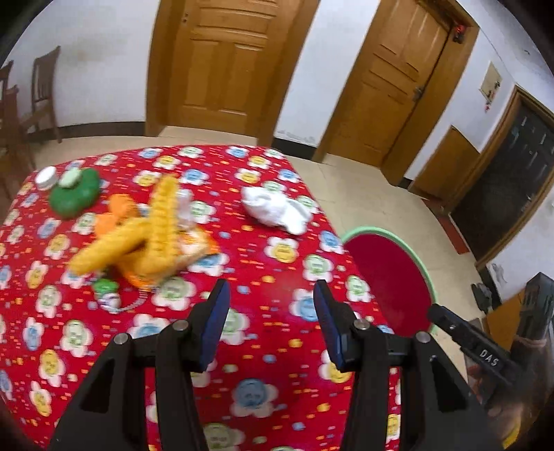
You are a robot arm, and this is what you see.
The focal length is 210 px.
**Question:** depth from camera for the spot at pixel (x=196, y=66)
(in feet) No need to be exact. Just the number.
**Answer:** 4

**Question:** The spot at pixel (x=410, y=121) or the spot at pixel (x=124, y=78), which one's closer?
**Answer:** spot at pixel (x=124, y=78)

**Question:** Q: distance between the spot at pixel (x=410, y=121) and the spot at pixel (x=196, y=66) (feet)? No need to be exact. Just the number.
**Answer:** 6

